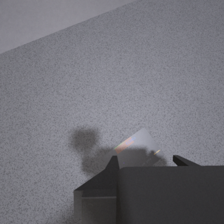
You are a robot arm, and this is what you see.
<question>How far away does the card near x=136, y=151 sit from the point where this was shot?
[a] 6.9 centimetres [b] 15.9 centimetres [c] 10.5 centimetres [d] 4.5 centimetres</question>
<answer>b</answer>
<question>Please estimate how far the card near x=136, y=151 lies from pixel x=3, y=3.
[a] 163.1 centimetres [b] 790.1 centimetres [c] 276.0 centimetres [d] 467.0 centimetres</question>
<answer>c</answer>
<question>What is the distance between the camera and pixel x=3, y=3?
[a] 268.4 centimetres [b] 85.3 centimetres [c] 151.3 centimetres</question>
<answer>c</answer>
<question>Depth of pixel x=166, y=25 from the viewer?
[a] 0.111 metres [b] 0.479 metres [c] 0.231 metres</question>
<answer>c</answer>
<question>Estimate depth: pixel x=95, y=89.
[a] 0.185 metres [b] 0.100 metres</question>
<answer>a</answer>
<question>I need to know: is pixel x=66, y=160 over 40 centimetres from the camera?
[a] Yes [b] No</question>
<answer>b</answer>
